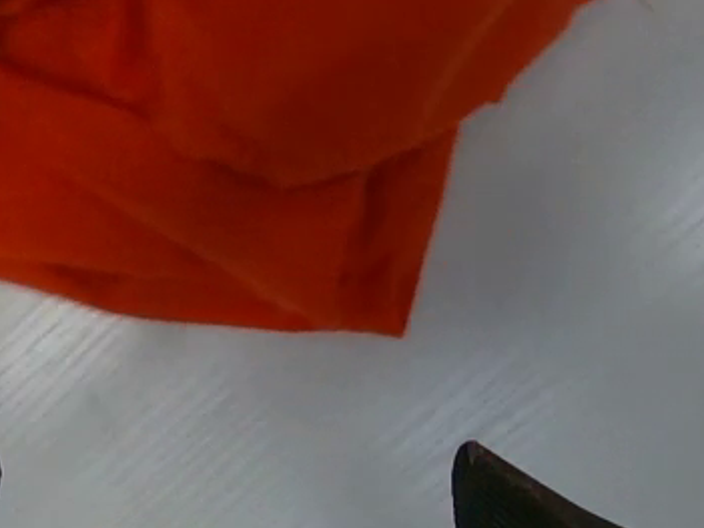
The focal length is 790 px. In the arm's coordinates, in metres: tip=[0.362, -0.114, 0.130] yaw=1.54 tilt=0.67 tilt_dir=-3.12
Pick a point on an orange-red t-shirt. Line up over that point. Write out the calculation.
Orange-red t-shirt: at (113, 77)
Spot straight below the gripper: (247, 346)
Gap right in the image ≈ -0.039 m
Gap up in the image ≈ 0.081 m
Image right, in the arm's axes = (cos(yaw), sin(yaw)) = (cos(1.54), sin(1.54)) = (0.031, 1.000)
Image up, in the arm's axes = (-sin(yaw), cos(yaw)) = (-1.000, 0.031)
Move = gap right × image right + gap up × image up = -0.039 × (0.031, 1.000) + 0.081 × (-1.000, 0.031) = (-0.082, -0.036) m
New position = tip + move = (0.362, -0.114) + (-0.082, -0.036) = (0.280, -0.150) m
Distance to move = √((-0.082)² + (-0.036)²) = 0.090 m
Lined up already (within 0.02 m)? 0.090 ≥ 0.02, so no
